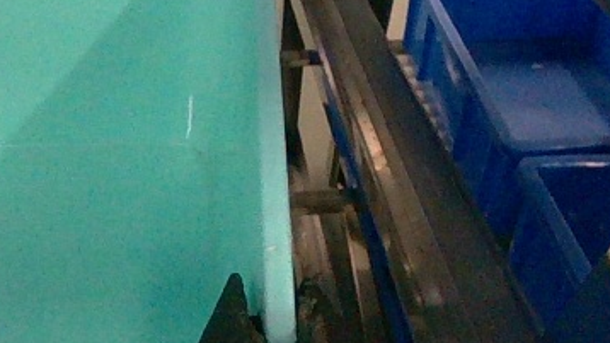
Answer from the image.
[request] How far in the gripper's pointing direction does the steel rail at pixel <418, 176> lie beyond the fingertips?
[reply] 32.2cm
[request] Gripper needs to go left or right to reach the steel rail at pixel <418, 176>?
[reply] right
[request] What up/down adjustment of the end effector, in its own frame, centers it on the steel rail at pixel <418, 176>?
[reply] down by 19.4cm
